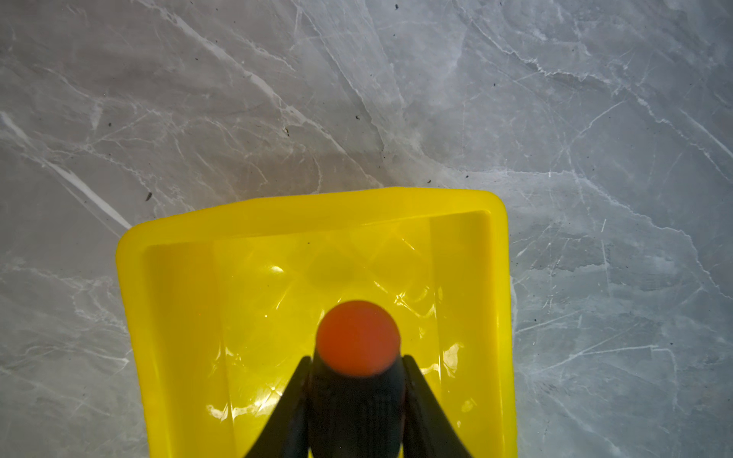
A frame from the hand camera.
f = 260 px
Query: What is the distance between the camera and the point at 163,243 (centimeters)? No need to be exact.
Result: Roughly 11 centimetres from the viewpoint.
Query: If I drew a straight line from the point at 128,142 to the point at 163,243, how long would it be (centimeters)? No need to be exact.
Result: Looks like 11 centimetres.
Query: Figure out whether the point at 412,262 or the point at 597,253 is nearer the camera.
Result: The point at 412,262, I think.
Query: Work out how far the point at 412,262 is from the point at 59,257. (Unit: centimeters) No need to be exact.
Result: Roughly 24 centimetres.
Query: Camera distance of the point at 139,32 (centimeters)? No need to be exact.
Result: Estimated at 17 centimetres.
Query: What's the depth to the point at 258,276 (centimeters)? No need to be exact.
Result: Roughly 18 centimetres from the viewpoint.
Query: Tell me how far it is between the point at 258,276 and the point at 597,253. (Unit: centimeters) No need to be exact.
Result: 30 centimetres or so.
